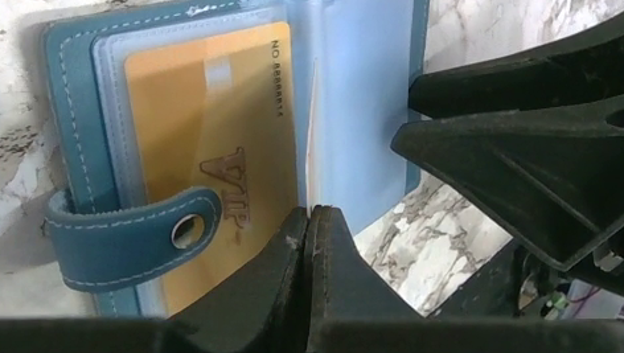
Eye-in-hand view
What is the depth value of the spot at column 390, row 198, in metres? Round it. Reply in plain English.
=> Along the camera's viewing axis, the spot at column 390, row 198 is 0.25 metres out.
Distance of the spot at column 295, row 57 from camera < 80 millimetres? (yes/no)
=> no
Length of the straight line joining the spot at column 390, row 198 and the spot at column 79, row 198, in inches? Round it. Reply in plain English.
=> Between the spot at column 390, row 198 and the spot at column 79, row 198, the distance is 5 inches.
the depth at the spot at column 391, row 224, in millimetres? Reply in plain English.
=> The camera sees the spot at column 391, row 224 at a depth of 273 millimetres.
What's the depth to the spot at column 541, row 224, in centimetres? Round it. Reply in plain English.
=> The estimated depth of the spot at column 541, row 224 from the camera is 21 centimetres.
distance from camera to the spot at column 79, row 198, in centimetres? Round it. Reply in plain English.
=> From the viewpoint of this photo, the spot at column 79, row 198 is 14 centimetres away.
